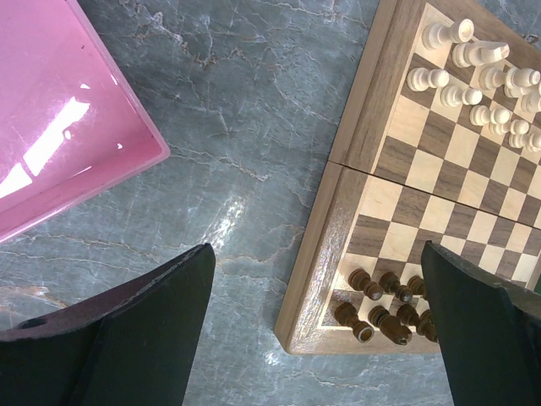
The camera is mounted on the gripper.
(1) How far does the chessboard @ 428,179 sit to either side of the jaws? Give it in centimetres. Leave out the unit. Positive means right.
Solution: +8.5
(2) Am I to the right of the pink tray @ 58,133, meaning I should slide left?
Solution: yes
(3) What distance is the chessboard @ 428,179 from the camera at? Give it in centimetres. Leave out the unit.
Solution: 28.4
